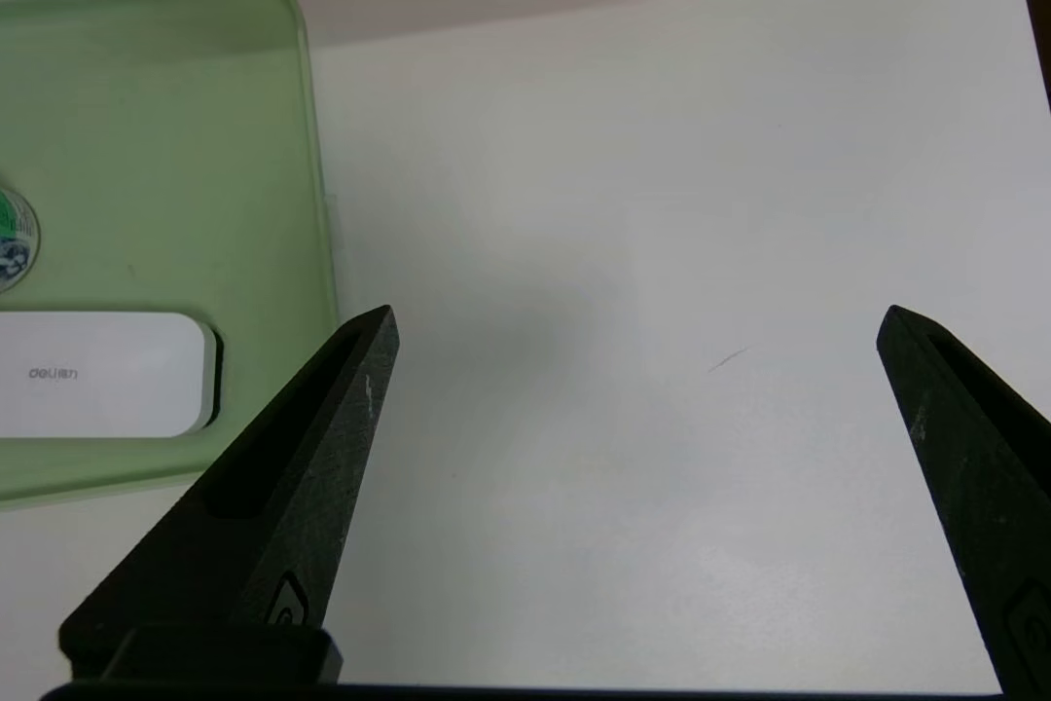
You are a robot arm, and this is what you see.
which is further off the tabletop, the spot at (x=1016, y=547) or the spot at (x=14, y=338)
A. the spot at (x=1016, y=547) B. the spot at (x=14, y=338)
A
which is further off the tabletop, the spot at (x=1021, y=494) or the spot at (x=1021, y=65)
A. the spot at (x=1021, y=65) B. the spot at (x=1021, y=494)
B
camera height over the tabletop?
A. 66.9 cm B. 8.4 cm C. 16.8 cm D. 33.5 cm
D
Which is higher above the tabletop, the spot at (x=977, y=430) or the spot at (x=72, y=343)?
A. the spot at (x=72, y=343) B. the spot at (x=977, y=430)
B
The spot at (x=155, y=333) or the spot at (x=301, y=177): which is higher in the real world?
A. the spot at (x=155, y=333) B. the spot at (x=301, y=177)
A
